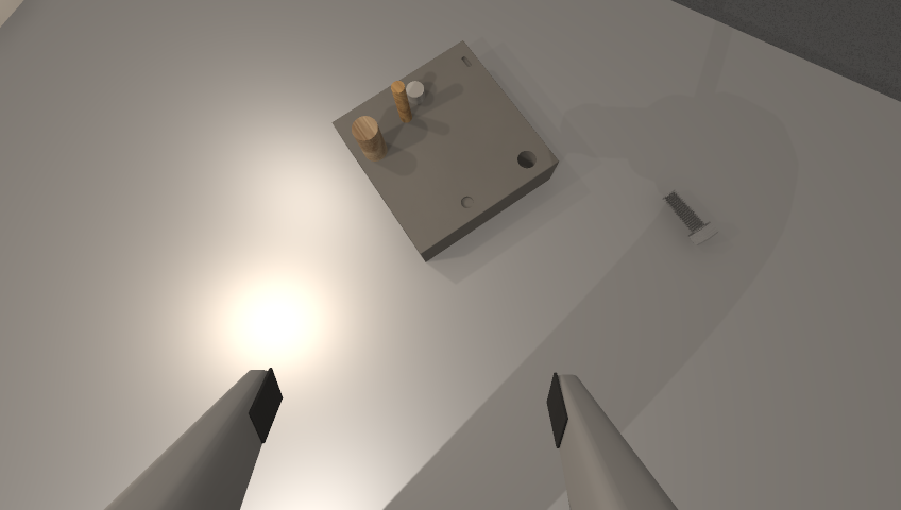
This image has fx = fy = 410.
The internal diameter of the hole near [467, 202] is 13 mm.
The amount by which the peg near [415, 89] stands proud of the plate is 13 mm.
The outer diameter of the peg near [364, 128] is 25 mm.
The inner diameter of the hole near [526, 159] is 19 mm.
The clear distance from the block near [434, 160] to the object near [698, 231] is 121 mm.
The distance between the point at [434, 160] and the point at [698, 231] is 283 mm.
